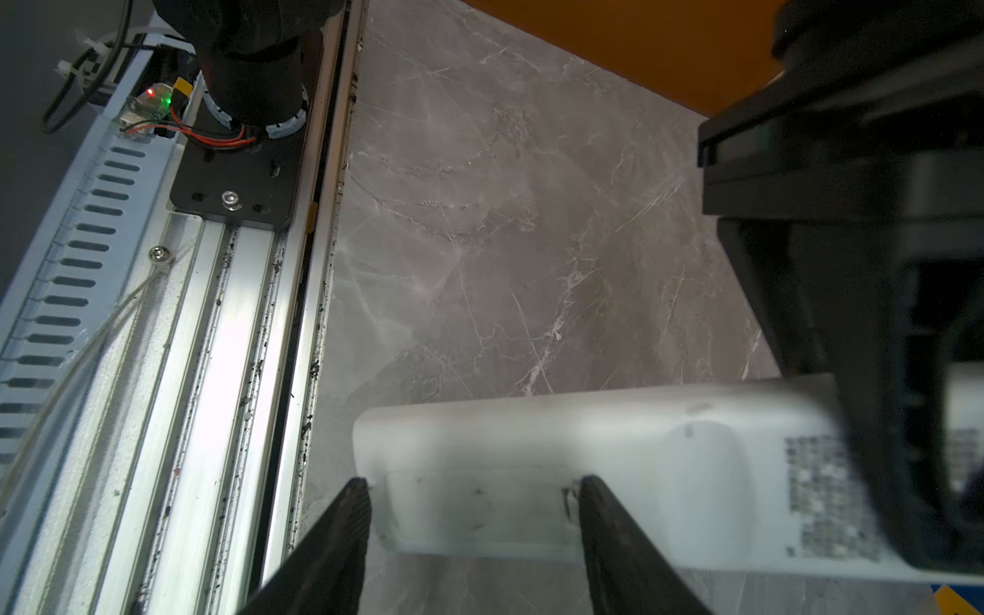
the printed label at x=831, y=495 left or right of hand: Right.
